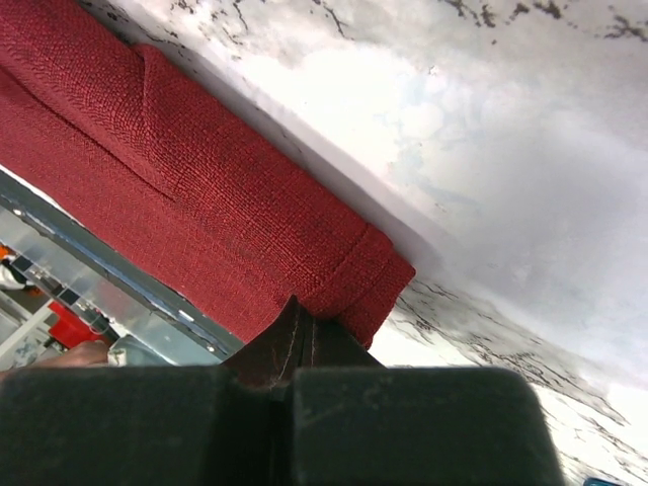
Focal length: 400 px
### How much distance separates the camera from the point at (379, 197)? Answer in a sentence.
The scene depth at the point at (379, 197) is 10.3cm.

### How far does the camera sit from the point at (515, 334)? Answer in a sentence.
The range from the camera to the point at (515, 334) is 11.7cm.

### how far away is the point at (251, 30) from the camera in this shot
Answer in a sentence.
Along the camera's viewing axis, the point at (251, 30) is 8.4cm out.

### Estimate how far from the lens the point at (483, 251) is. Answer in a sentence.
As far as I can tell, the point at (483, 251) is 9.8cm from the camera.

### I need to know if the point at (65, 70) is closer than 7.7cm to the camera. Reply YES or NO.
NO

### Nearer to camera: the point at (268, 21), or the point at (129, 160)? Answer in a sentence.
Checking the point at (268, 21) against the point at (129, 160), the one with less depth is the point at (268, 21).

